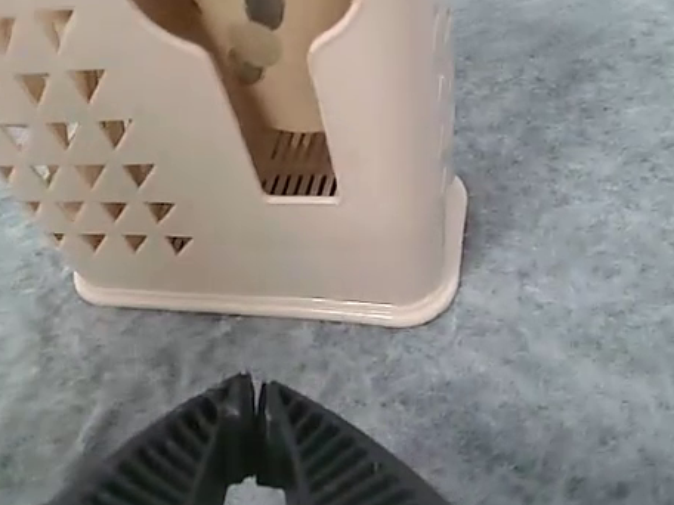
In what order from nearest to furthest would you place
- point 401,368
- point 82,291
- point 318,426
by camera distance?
point 318,426, point 401,368, point 82,291

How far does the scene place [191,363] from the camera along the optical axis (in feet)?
0.69

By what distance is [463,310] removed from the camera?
206 mm

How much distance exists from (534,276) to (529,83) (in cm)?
8.5

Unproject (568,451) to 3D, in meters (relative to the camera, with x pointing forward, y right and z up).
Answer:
(0.177, 0.059, -0.051)

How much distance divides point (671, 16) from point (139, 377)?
236 mm

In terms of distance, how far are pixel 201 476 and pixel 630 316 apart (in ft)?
0.47

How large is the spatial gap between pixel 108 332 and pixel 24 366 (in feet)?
0.10

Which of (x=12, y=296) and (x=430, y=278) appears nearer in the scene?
(x=430, y=278)

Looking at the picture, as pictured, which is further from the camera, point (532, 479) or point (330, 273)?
point (330, 273)

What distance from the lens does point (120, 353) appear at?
0.22 metres

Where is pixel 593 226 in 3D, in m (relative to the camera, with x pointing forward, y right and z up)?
(0.215, 0.078, 0.008)

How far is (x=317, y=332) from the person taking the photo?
0.21 m

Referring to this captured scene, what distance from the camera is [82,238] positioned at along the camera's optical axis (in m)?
0.22

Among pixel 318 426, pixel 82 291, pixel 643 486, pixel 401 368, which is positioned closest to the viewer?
pixel 318 426

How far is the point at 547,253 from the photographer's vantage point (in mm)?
212

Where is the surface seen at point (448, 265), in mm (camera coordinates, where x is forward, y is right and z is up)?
(215, 35, -4)

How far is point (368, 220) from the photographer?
0.19 meters

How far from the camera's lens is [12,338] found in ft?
0.76

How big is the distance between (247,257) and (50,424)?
0.270 feet

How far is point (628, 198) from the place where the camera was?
21.8 centimetres

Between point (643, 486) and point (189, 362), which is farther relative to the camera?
point (189, 362)

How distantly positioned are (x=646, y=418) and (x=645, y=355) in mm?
18
